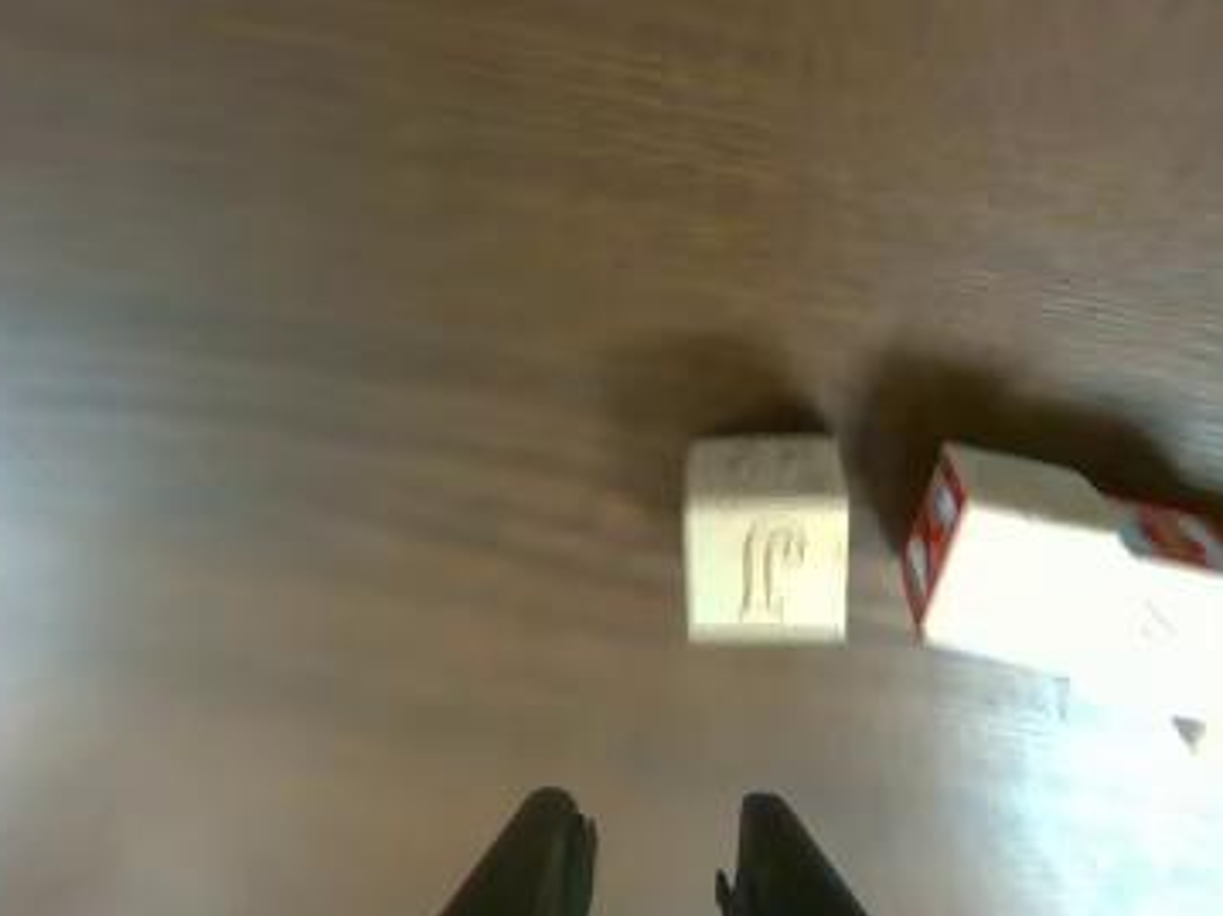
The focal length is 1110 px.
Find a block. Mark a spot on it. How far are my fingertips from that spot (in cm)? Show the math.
Where the fingertips would meet: pixel (649, 848), depth ≈ 9.5 cm
Block: pixel (764, 481), depth ≈ 21.4 cm
Ahead = object depth − fingertip depth = 21.4 − 9.5 = 11.9 cm
Right of the fingertips ≈ 2.2 cm
Down from the fingertips ≈ -2.7 cm
Distance = √(ahead² + right² + down²) = √(11.9² + 2.2² + (-2.7)²) = 12.4 cm
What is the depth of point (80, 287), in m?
0.229
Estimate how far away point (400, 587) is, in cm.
25.3
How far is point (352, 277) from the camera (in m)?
0.224
